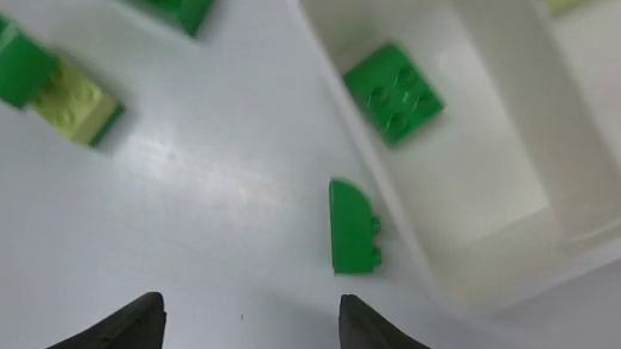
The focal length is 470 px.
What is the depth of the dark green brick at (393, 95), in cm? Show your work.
Real size ≈ 4.2 cm
Opposite edges: (365, 57), (418, 128)
Apparent size = √((418 − 365)² + (128 − 57)²) = 89 px
Distance from the camera = focal length × real size / apparent size = 470 × 4.2 / 89 = 22.2 cm
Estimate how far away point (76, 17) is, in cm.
27.3
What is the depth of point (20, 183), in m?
0.280
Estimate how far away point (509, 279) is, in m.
0.175
